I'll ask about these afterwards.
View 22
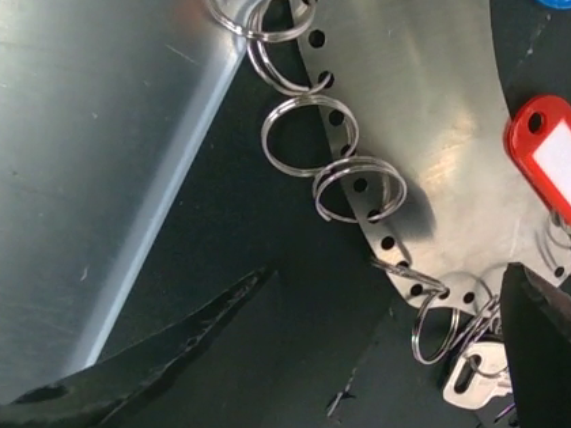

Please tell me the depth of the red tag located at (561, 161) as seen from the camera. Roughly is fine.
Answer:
16 cm
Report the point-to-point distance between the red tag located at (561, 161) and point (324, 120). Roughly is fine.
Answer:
7 cm
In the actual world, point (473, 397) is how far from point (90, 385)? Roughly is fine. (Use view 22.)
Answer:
14 cm
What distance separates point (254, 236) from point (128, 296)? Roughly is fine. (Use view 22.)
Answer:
3 cm
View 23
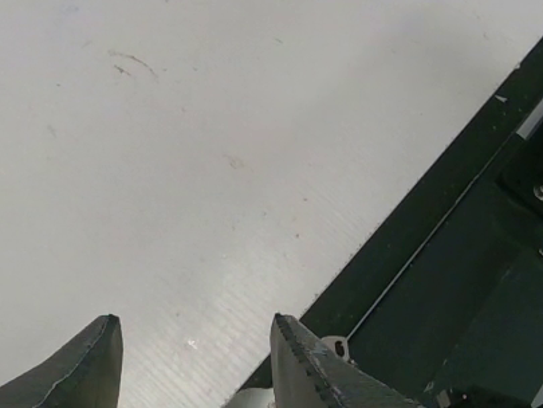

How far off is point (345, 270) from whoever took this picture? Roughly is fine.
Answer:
44 cm
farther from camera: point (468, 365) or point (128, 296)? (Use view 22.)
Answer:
point (468, 365)
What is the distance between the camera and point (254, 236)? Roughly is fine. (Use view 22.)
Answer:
15 cm
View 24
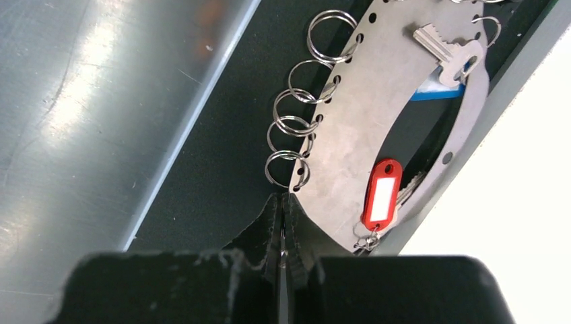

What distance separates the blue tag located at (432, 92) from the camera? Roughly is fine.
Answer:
16 cm
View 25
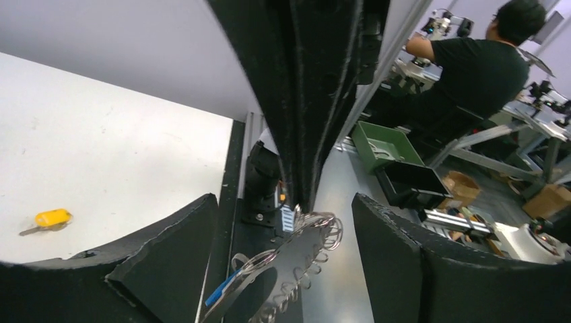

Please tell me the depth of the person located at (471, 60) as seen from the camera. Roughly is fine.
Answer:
153 cm
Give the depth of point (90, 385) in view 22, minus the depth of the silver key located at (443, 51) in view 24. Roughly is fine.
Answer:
-7 cm
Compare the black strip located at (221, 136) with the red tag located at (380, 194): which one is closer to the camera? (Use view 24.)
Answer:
the black strip
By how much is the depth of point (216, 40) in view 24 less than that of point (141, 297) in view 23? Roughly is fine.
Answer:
26 cm
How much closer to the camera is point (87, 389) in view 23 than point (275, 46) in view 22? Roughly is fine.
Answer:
4 cm
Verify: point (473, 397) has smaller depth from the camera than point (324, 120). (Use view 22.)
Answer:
no
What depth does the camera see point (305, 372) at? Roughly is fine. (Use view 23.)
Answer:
10 cm
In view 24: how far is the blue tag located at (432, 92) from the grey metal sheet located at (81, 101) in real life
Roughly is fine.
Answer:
17 cm
